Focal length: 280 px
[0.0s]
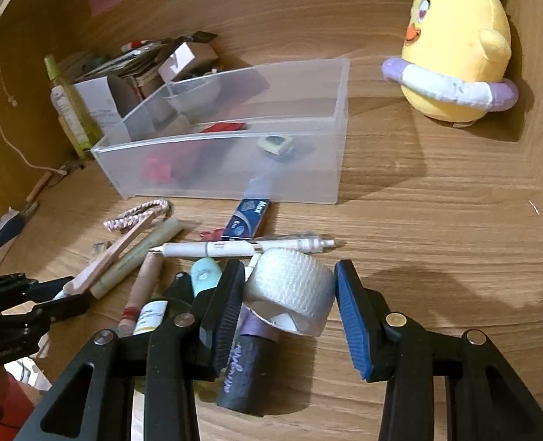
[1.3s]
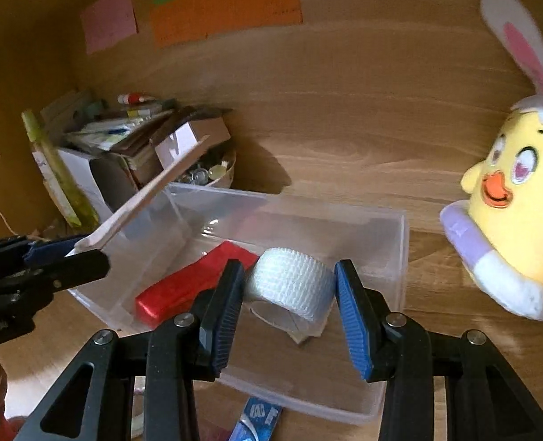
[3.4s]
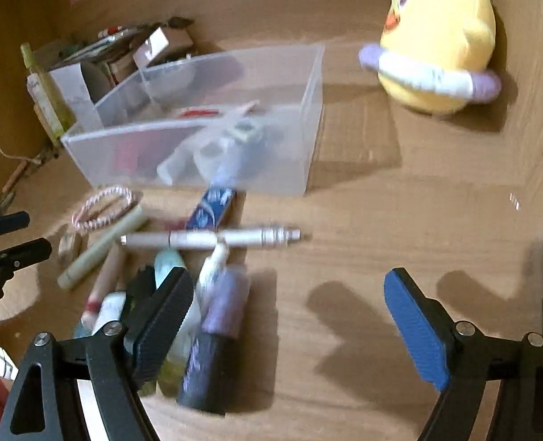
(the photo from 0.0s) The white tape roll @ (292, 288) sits 4.1 inches from the camera.
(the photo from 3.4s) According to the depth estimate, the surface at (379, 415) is 4.3 inches from the camera.
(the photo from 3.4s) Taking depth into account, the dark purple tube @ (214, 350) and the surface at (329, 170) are 6.6 inches apart.
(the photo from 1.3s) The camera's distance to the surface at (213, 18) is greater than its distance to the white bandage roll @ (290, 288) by 5.8 inches.
